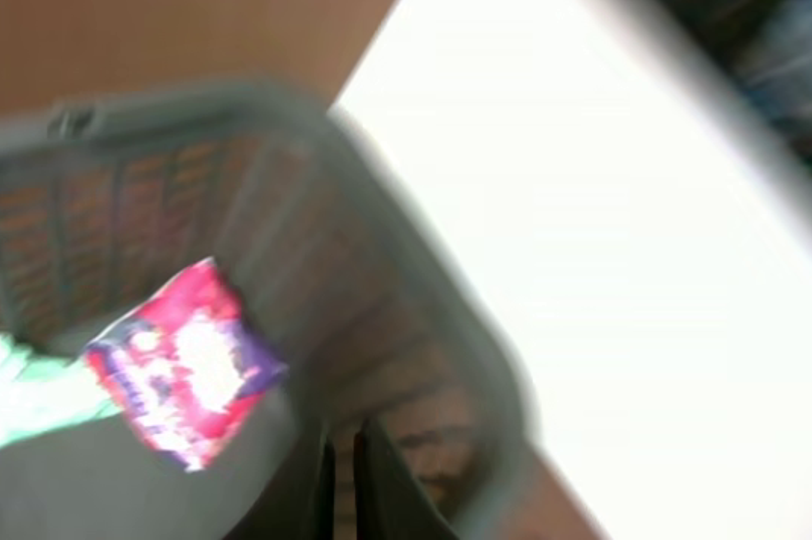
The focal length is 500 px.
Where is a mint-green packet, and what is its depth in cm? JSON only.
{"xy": [40, 395], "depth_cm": 36.9}
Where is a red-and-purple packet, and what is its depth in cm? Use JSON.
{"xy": [184, 366], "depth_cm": 40.9}
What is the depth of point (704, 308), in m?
0.43
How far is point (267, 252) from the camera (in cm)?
43.1
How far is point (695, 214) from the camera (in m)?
0.42
